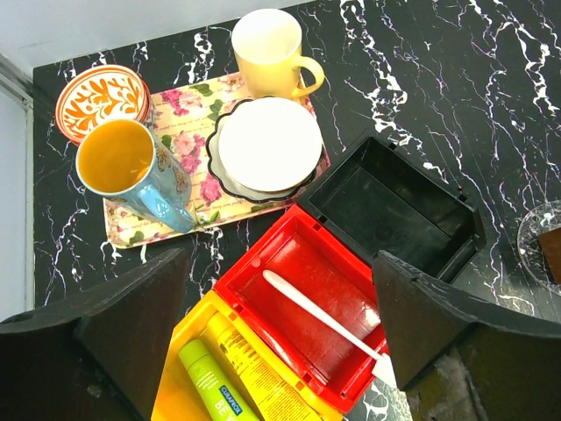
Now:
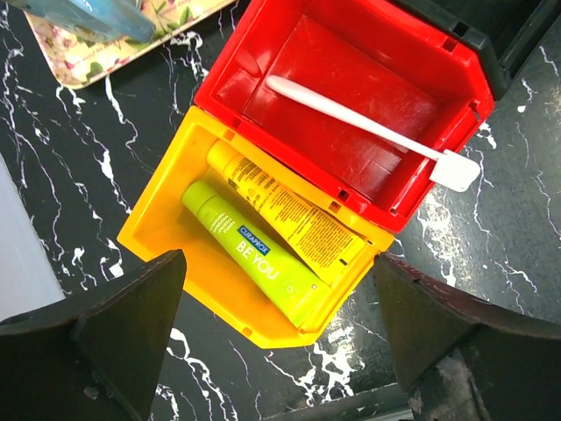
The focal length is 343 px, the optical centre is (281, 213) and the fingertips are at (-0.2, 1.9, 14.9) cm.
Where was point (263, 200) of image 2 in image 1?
[245, 367]
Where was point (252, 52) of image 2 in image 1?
[259, 257]
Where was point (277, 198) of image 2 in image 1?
[256, 367]
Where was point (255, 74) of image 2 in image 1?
[257, 267]
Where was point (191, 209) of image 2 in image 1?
[184, 363]
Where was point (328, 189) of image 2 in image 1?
[296, 370]
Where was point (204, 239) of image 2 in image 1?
[186, 391]
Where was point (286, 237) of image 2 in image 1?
[257, 402]
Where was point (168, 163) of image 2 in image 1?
[182, 328]
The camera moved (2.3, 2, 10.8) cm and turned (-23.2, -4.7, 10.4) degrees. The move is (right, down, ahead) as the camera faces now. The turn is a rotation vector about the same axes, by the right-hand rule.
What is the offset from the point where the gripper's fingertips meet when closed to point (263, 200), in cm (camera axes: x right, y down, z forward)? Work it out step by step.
In image 1: (245, 367)
Lens distortion: small
Without the rotation = (245, 367) rotated by (23.2, 4.7, -10.4) degrees = (289, 220)
Parallax in x = 289 - 263 = 26 px
Pixels from centre = 289 - 281 = 8 px
Depth = (focal length × move right - pixels from centre × move ahead) / parallax = (343 × 2.3 - 8 × 10.8) / 26 = (788.9 - 86.4) / 26 = 702.5 / 26 = 27.0 cm
Right of the camera = (x - centre x) × depth / focal length = (263 - 281) × 27.0 / 343 = -1.4 cm
Down from the camera = (y - centre y) × depth / focal length = (200 - 213) × 27.0 / 343 = -1.0 cm
From the fingertips = (right, down, depth) - fingertips = (-1.4, -1.0, 27.0) - (-0.2, 1.9, 14.9) = (-1.2, -2.9, 12.1) cm
Between the fingers? no
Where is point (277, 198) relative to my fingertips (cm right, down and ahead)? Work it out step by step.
In image 1: (256, 367)
Lens distortion: small
Without the rotation = (256, 367) rotated by (23.2, 4.7, -10.4) degrees = (299, 219)
Parallax in x = 299 - 277 = 22 px
Pixels from centre = 299 - 281 = 18 px
Depth = (focal length × move right - pixels from centre × move ahead) / parallax = (343 × 2.3 - 18 × 10.8) / 22 = (788.9 - 194.4) / 22 = 594.5 / 22 = 27.0 cm
Right of the camera = (x - centre x) × depth / focal length = (277 - 281) × 27.0 / 343 = -0.3 cm
Down from the camera = (y - centre y) × depth / focal length = (198 - 213) × 27.0 / 343 = -1.2 cm
From the fingertips = (right, down, depth) - fingertips = (-0.3, -1.2, 27.0) - (-0.2, 1.9, 14.9) = (-0.1, -3.1, 12.1) cm
Between the fingers? no
